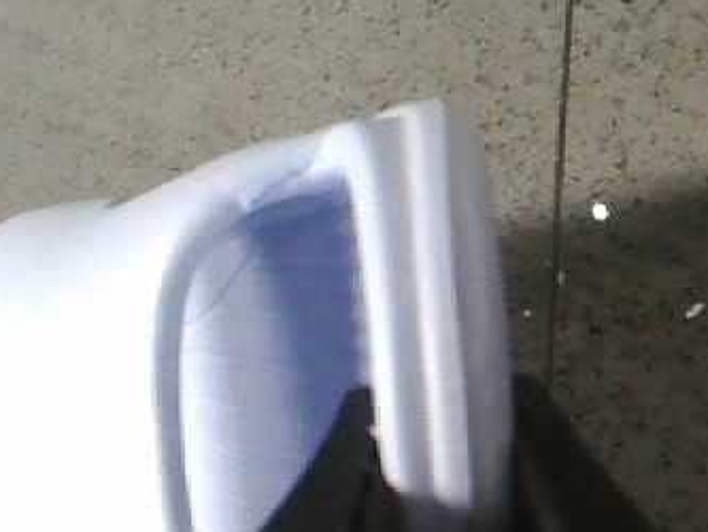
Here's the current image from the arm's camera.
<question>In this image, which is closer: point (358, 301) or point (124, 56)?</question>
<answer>Point (358, 301)</answer>
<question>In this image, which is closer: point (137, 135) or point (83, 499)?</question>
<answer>Point (83, 499)</answer>
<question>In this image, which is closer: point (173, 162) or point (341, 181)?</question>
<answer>Point (341, 181)</answer>
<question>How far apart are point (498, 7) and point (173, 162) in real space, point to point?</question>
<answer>174mm</answer>
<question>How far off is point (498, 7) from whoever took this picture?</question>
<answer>326mm</answer>
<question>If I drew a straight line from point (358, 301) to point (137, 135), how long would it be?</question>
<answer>361mm</answer>
